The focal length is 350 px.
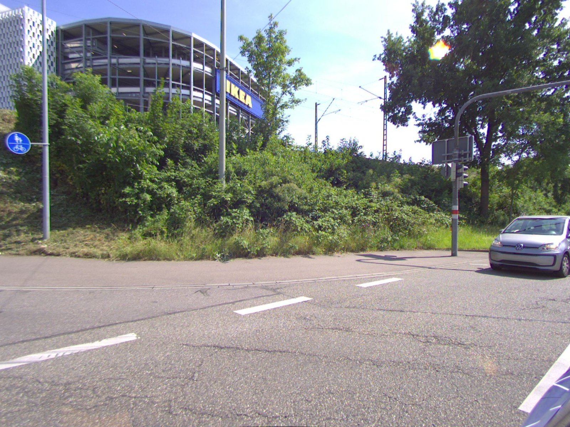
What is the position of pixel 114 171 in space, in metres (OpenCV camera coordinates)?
(-6.12, -1.46, 12.62)

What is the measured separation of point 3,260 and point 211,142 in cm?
957

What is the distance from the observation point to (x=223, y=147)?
16394 mm

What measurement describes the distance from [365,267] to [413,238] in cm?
659

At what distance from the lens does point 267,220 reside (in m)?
12.3

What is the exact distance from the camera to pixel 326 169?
19.9 m

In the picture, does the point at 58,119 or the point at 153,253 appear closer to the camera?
the point at 153,253

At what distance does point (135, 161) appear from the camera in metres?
12.8

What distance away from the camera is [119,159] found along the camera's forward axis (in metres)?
12.6

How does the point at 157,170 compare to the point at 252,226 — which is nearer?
the point at 252,226

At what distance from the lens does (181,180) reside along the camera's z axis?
12.9 metres

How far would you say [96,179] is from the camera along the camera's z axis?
13.2m

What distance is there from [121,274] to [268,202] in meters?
5.50

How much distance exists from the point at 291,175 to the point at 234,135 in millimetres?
8093

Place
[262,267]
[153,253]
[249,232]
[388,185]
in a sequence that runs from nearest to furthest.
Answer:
1. [262,267]
2. [153,253]
3. [249,232]
4. [388,185]

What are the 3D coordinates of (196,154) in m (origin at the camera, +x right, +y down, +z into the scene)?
(-4.13, -2.64, 16.39)

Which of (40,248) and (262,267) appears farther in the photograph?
(40,248)

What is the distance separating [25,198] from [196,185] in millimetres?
6168

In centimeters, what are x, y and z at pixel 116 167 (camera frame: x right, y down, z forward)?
(-613, -161, 1278)

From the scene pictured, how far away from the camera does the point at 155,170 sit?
13.0m

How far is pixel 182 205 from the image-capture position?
11.6m

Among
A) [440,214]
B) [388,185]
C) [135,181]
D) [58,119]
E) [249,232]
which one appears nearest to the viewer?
[249,232]

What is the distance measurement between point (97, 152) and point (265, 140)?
880cm
